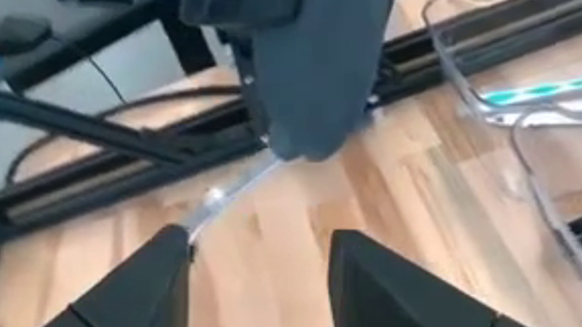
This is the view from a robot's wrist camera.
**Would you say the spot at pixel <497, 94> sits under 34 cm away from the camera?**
no

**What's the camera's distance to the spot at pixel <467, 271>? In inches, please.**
About 19.7 in from the camera.

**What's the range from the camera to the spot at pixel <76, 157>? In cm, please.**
It's about 72.3 cm away.

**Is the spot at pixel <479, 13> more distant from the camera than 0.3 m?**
yes

